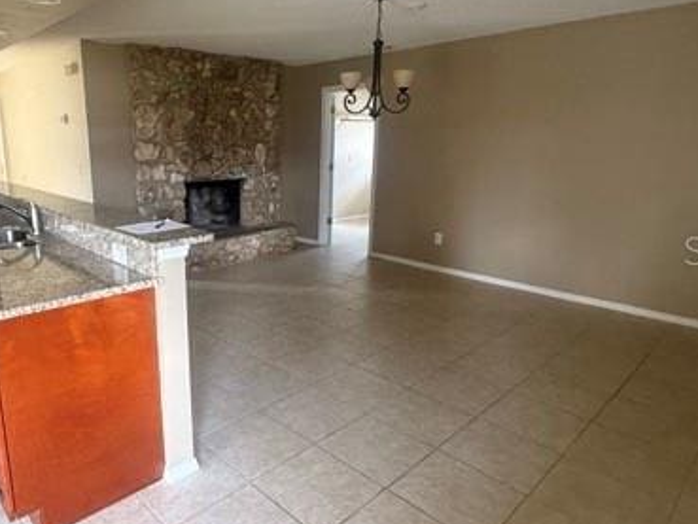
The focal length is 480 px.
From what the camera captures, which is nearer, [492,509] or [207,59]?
[492,509]

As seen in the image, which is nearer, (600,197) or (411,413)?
(411,413)

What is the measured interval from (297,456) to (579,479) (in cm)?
117

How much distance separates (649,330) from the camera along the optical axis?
3.99 meters

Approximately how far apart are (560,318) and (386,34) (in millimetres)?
2804

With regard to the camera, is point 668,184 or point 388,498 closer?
point 388,498

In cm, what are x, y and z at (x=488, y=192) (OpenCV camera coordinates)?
(123, -67, 482)

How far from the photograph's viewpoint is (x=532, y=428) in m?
2.57

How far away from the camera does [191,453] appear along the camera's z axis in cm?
199

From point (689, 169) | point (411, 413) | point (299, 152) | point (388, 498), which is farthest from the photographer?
point (299, 152)

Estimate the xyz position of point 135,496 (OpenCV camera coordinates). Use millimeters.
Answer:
(-865, 938, 1803)

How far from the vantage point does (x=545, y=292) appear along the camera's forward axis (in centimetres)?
468

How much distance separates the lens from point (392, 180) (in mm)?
5415

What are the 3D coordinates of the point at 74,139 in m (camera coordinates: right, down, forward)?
(-2.79, -1.25, 4.37)

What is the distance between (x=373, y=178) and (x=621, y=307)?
2559mm

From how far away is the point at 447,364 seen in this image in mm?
3181

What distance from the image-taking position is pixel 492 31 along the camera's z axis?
4.42m

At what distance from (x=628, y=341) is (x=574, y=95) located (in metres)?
1.96

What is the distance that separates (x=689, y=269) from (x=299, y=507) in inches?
139

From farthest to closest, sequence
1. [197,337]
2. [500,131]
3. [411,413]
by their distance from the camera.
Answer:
[500,131] → [197,337] → [411,413]

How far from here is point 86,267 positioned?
1.82 metres

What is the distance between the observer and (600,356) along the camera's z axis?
3.47m

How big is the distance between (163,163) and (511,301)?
3.64 metres
